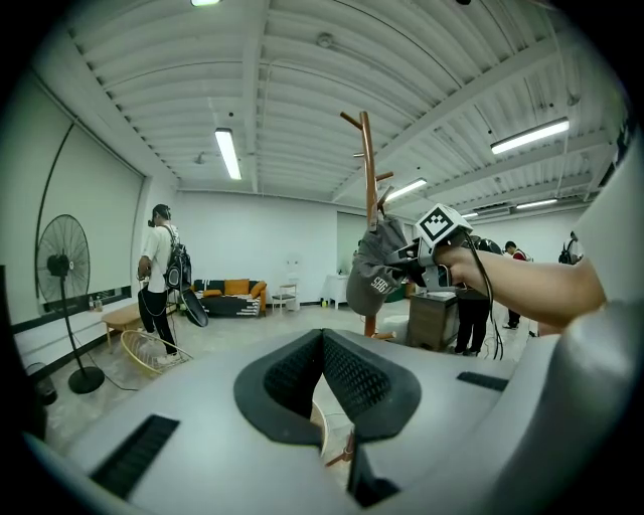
> Compare point (454, 171) with point (430, 181): which one is closer to the camera?
Point (454, 171).
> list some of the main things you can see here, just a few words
standing fan, sofa, coat rack, cap, people, ceiling lights
> How far away does point (261, 165) sit from the point where this was shot? Report lengths in feet.
9.1 ft.
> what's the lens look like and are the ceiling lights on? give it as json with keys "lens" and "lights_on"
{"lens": "fisheye", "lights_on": true}
> In this image, which is closer: the stand at (368, 171) or the cap at (374, 278)?
The cap.
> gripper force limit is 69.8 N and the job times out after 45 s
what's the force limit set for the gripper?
the gripper force limit is 69.8 N.
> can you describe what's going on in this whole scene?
it's a big white room seen through a wide lens, with black gripper jaws in the foreground. someone's arm reaches in from the right with a handheld device that has a square black and white marker, next to a cap by a wooden coat rack. other people wearing backpacks are standing around the room.
